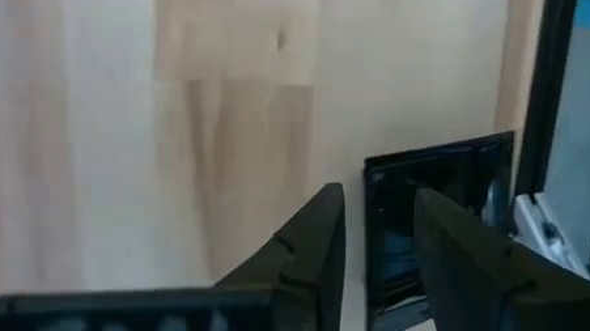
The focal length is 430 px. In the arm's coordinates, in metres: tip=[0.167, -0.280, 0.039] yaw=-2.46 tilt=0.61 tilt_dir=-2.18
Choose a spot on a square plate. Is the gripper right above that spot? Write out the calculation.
Square plate: pixel (393, 220)
Going straight down, the gripper lands at: (328, 177)
Gap right in the image ≈ 0.021 m
Gap up in the image ≈ -0.017 m
Image right, in the arm's axes = (cos(yaw), sin(yaw)) = (cos(-2.46), sin(-2.46)) = (-0.777, -0.630)
Image up, in the arm's axes = (-sin(yaw), cos(yaw)) = (0.630, -0.777)
Move = gap right · image right + gap up · image up = 0.021 · (-0.777, -0.630) + (-0.017) · (0.630, -0.777) = (-0.027, 0.000) m
Goal = tip + move = (0.167, -0.280) + (-0.027, 0.000) = (0.140, -0.280) m
Length of the move = √((-0.027)² + 0.000²) = 0.027 m
Lined up (within 0.02 m)? 0.027 ≥ 0.02, so no
